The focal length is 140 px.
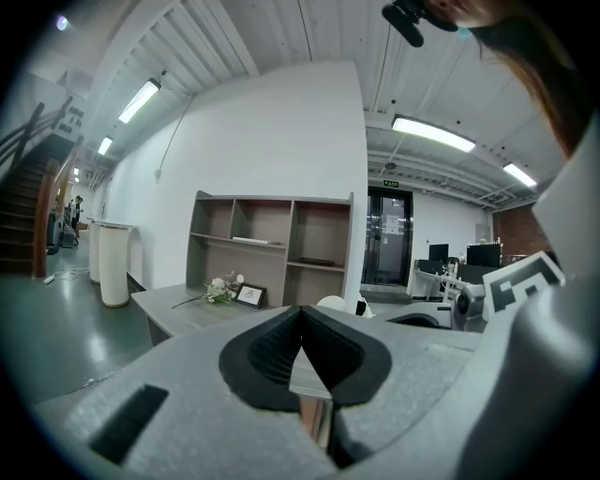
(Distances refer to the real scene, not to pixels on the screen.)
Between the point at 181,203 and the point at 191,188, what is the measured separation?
6.13 inches

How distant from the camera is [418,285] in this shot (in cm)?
281.1

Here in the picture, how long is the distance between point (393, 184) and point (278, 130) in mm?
2721

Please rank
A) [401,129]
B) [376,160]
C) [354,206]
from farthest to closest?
1. [376,160]
2. [401,129]
3. [354,206]

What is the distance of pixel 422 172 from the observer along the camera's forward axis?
8.391 ft

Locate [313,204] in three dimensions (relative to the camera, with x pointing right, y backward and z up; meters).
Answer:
(0.062, -0.650, 0.152)

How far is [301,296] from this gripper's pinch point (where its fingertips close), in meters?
0.645

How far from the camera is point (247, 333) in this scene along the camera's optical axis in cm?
6.6

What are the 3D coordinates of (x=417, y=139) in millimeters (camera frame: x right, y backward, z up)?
(1991, -1692, 1665)

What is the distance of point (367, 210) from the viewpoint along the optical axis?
3.399 metres

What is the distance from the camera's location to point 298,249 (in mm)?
722

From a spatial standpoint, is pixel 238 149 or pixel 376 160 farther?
pixel 376 160

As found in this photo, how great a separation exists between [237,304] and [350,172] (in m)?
0.926

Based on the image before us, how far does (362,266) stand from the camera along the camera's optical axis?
2.184 ft

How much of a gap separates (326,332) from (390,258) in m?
3.903

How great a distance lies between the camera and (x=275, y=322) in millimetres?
81

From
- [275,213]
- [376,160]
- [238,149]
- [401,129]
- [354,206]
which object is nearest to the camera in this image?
[354,206]

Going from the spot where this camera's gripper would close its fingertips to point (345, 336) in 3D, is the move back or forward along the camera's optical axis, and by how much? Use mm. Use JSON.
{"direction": "back", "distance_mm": 47}

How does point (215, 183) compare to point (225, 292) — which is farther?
point (215, 183)

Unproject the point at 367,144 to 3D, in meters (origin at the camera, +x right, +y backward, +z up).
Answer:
(1.228, -2.156, 1.678)

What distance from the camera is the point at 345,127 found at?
0.729 metres

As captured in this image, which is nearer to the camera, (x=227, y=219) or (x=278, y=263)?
(x=278, y=263)

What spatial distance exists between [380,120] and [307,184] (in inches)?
70.43

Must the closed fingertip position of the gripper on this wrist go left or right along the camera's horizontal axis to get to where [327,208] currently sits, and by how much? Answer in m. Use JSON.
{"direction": "right", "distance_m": 0.126}

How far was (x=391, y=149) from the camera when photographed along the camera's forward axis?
83.02 inches

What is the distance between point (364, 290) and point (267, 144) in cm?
349.4

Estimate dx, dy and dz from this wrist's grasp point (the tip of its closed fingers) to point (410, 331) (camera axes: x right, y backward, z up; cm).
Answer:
(5.0, 5.5, 0.4)
